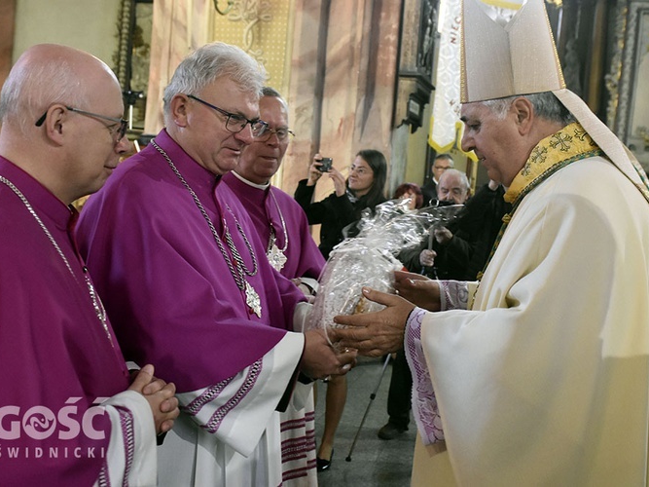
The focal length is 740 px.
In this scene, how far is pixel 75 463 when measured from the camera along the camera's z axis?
1.45m

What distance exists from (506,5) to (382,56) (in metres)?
1.91

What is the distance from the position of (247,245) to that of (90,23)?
7675 millimetres

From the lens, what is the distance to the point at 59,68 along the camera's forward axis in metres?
1.63

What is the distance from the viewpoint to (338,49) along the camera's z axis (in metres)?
7.33

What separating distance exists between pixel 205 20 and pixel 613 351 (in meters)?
6.16

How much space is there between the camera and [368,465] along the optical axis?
468 centimetres

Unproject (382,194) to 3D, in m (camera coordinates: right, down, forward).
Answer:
(0.43, -0.36, 5.45)

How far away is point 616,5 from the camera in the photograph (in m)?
12.9

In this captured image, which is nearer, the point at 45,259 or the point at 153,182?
the point at 45,259

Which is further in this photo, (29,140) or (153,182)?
(153,182)

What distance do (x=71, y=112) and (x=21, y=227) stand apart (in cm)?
29

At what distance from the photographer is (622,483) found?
191 cm

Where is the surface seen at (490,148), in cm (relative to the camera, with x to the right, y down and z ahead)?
(50, -28, 221)

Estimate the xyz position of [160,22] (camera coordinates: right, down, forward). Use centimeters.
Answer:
(-149, -200, 668)

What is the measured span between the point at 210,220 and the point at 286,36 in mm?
5373

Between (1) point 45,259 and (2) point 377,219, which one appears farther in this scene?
(2) point 377,219

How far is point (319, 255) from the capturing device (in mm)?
3879

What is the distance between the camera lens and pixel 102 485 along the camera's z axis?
1.51 m

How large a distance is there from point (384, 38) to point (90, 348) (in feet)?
21.3

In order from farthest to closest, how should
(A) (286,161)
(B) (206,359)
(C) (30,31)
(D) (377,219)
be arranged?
(C) (30,31)
(A) (286,161)
(D) (377,219)
(B) (206,359)

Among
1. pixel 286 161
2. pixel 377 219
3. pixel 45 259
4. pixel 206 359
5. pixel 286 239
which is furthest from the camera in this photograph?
pixel 286 161

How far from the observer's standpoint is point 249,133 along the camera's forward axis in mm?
2325
